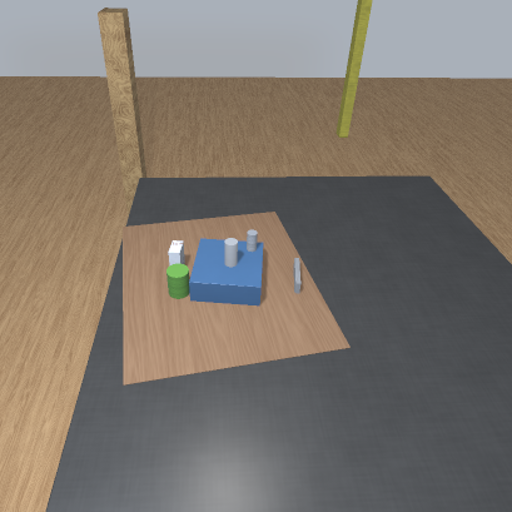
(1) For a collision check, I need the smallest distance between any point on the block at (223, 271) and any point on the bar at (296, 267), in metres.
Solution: 0.061
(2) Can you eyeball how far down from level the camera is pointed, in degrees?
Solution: 37
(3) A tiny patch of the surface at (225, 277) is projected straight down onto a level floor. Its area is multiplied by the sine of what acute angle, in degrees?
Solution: 90
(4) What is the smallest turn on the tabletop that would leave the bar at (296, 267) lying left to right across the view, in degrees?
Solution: 87
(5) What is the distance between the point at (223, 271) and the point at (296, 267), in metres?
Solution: 0.141
